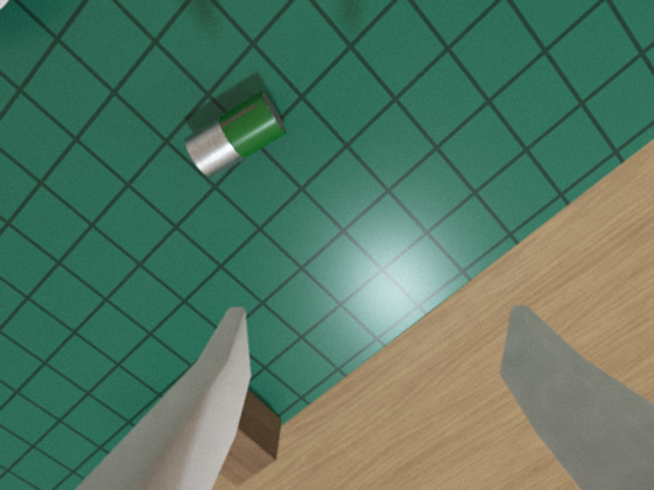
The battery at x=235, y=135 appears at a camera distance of 218 millimeters.
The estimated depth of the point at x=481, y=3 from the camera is 219 millimeters.
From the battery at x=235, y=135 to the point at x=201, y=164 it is 25 millimeters.
